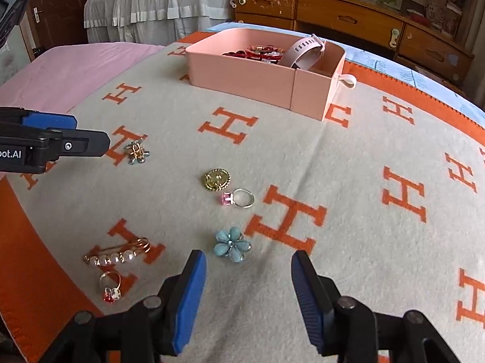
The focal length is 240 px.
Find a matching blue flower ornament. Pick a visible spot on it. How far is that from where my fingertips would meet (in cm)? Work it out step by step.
Where the fingertips would meet: pixel (250, 259), depth ≈ 12.9 cm
Matching blue flower ornament: pixel (233, 246), depth ≈ 13.6 cm
Forward = object depth - fingertip depth = 13.6 - 12.9 = 0.7 cm
Right of the fingertips ≈ -1.0 cm
Down from the fingertips ≈ -0.6 cm
Straight-line distance = sqrt(forward^2 + right^2 + down^2) = sqrt(0.7^2 + (-1.0)^2 + (-0.6)^2) = 1.4 cm
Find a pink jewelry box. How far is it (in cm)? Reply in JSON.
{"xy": [301, 91], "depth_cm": 21.4}
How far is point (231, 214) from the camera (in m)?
0.163
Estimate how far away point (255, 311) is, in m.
0.124
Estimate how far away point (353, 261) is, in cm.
14.1
